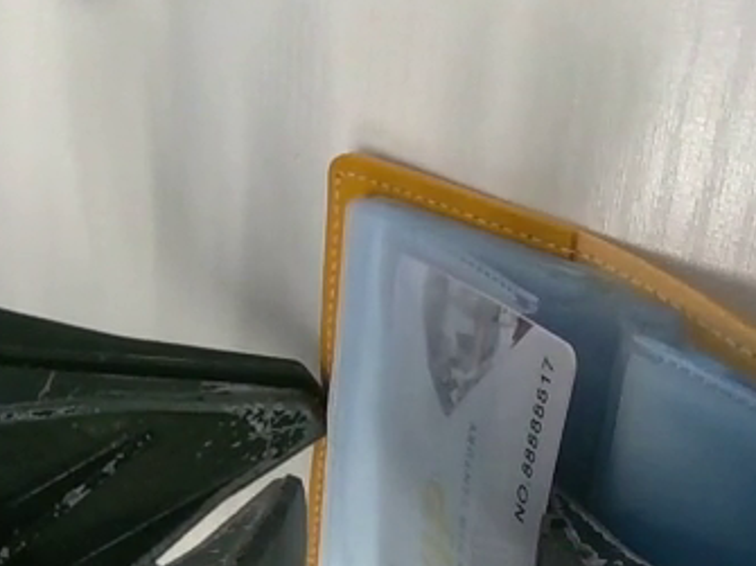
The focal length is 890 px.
I'd like the distance from the camera to the white VIP card at pixel (x=477, y=391). Measure in inches. Just the number.
5
Do I correct left or right to get aligned with the white VIP card at pixel (x=477, y=391)?
right
